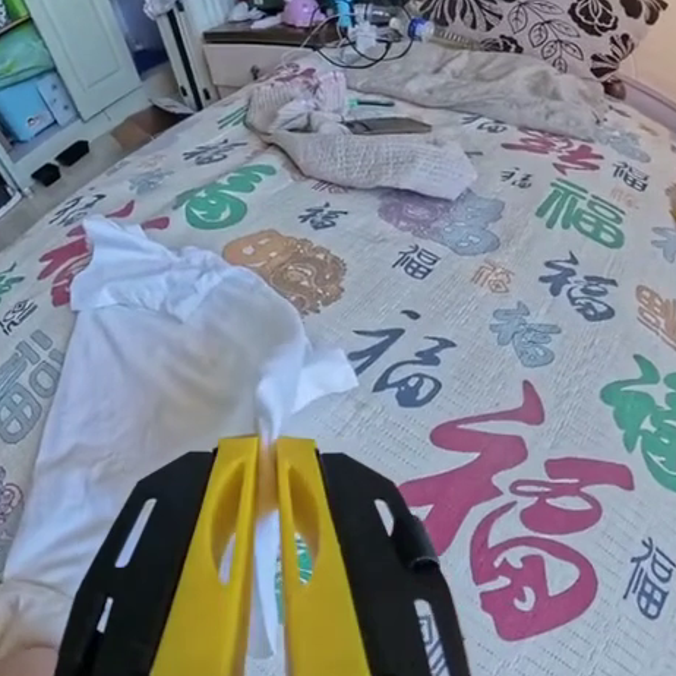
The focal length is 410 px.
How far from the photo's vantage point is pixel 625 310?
51.1 cm

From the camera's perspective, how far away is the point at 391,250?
579mm

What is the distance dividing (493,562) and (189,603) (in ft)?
1.137

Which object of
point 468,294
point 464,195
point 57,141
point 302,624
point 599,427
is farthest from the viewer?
point 57,141

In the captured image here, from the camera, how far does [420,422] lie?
411mm

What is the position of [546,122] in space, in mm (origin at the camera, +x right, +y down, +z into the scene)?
(460, -491, 818)

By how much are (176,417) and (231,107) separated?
2.764 feet

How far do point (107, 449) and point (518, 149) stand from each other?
87.8cm

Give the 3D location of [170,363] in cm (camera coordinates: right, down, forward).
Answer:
(-19.2, 2.4, 45.0)

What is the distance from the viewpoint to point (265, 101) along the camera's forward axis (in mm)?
885

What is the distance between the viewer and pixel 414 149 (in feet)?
2.082

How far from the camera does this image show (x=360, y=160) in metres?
0.655

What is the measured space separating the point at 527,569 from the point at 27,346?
692mm

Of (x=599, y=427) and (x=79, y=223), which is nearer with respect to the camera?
(x=599, y=427)

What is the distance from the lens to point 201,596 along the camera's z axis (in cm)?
6.0

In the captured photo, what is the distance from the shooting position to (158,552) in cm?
6.8

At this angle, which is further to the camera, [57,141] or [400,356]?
[57,141]

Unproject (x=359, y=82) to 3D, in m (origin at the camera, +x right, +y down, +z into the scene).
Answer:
(0.072, -0.640, 0.964)

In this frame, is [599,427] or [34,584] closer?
[34,584]

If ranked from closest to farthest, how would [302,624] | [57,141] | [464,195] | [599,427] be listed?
[302,624], [599,427], [464,195], [57,141]

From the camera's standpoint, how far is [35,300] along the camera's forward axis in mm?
564

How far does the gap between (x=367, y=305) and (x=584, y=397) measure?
10.87 inches

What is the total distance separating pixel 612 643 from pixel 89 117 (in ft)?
9.283
